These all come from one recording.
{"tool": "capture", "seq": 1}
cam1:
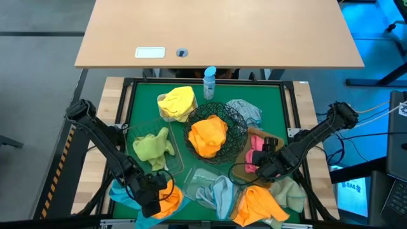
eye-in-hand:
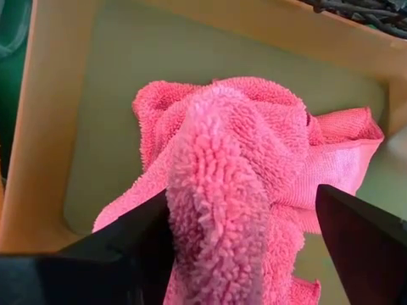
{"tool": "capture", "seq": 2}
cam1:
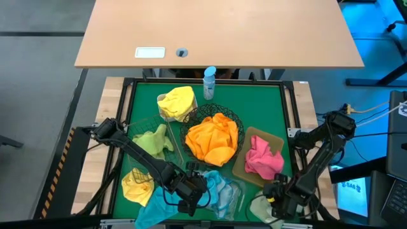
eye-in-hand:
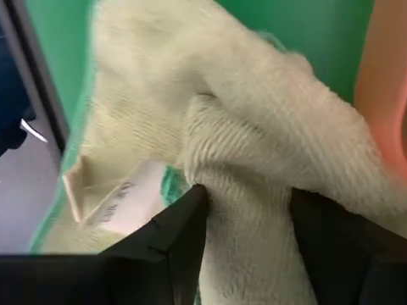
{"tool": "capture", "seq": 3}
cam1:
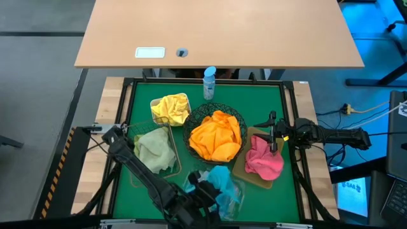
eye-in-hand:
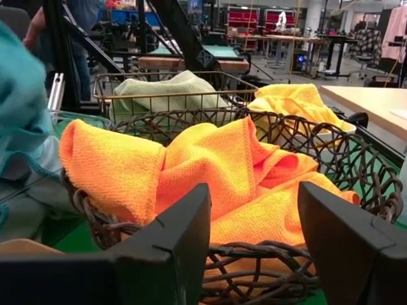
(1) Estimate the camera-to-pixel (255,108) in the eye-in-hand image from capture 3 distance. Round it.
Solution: 44 cm
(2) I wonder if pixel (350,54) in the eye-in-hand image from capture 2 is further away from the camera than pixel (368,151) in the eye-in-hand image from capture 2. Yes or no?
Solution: Yes
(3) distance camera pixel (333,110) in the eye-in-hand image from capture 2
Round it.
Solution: 8 cm
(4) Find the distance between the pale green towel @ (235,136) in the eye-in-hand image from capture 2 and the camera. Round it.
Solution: 10 cm
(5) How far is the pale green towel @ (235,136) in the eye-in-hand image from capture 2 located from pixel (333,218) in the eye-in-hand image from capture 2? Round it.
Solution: 4 cm
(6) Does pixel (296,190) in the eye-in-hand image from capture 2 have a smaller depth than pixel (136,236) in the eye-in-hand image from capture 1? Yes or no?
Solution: No
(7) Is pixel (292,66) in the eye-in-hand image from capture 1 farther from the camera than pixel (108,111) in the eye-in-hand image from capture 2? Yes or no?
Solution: Yes
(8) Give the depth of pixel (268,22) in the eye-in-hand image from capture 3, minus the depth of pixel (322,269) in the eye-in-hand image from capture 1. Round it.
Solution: 432 cm
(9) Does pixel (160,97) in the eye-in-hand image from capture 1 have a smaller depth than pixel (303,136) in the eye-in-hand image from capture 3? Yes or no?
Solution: Yes
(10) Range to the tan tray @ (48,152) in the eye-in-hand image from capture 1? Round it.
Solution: 16 cm
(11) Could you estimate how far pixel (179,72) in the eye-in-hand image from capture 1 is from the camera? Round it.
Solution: 20 cm
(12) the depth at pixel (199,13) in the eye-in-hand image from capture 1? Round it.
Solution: 18 cm
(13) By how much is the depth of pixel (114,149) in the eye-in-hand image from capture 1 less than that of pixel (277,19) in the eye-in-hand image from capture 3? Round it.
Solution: 433 cm
